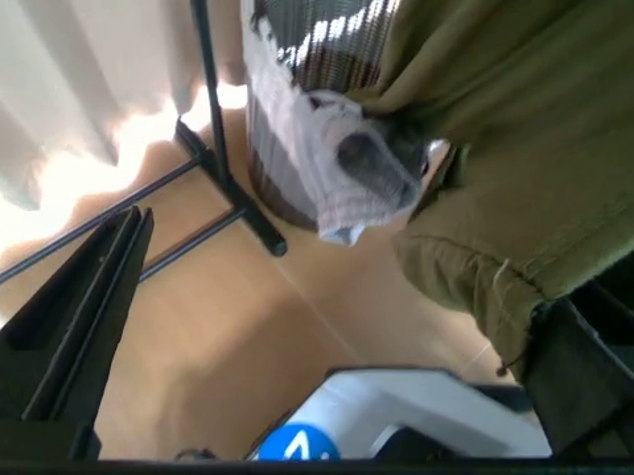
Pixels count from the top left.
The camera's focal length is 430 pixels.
Q: depth of the surface at (271, 279)
Report lengths in centimetres. Leave out the unit.
A: 88
Q: Depth to the surface at (112, 132), please. Report lengths in centimetres. Leave out the unit.
A: 87
Q: In the actual world, the surface at (112, 132) is how far from the surface at (58, 126) in centimetres? Leave out the unit.
A: 12
Q: Kindly provide the distance between the surface at (1, 104) and the surface at (192, 381). Report lengths in centimetres. Leave out the unit.
A: 58
Q: Where along the depth axis is the surface at (192, 381), counting from the camera in centimetres? Leave out the unit.
A: 78
Q: 30 cm: is the surface at (218, 141) farther than that from the camera?
A: yes
